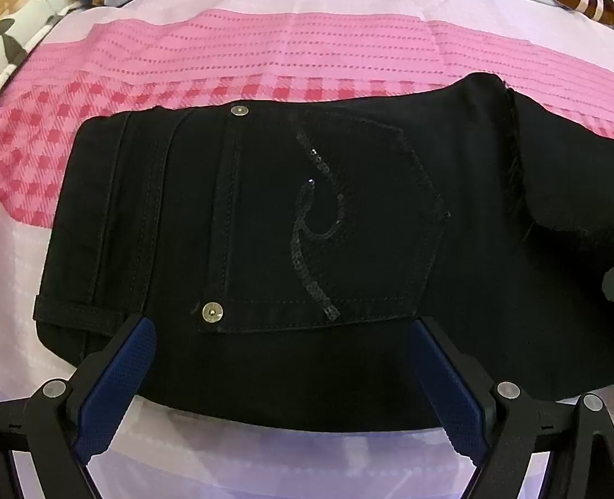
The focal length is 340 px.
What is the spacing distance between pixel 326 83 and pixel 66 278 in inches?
9.19

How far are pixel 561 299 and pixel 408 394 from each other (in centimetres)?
11.0

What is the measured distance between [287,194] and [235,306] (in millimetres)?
61

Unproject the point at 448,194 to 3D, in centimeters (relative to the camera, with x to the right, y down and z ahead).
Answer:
(8.1, -3.0, 18.1)

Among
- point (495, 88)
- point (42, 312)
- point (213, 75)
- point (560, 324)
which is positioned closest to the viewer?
point (42, 312)

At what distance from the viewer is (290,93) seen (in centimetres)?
24.8

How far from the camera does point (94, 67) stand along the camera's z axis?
0.255 metres

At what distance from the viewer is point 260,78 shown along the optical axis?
0.253 metres

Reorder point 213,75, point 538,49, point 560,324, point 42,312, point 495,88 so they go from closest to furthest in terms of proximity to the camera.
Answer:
point 42,312 < point 560,324 < point 495,88 < point 213,75 < point 538,49

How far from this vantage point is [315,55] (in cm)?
27.2

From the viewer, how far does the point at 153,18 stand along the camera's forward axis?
0.325 meters

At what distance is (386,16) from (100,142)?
32.2 centimetres

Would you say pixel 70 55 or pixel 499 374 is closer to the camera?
pixel 499 374

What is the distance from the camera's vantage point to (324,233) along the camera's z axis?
16.6cm

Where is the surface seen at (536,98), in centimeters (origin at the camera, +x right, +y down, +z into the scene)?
(22.7, -13.8, 25.1)

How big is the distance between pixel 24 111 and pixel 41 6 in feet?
0.818

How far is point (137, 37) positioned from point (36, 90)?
131 millimetres

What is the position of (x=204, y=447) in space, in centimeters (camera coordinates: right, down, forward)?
(-4.6, 9.4, 13.5)

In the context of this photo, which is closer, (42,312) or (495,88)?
(42,312)

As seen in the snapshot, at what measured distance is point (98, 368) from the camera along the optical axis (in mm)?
74

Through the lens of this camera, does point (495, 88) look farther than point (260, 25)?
No

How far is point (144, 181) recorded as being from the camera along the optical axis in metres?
0.160

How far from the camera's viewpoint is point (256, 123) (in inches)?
6.94
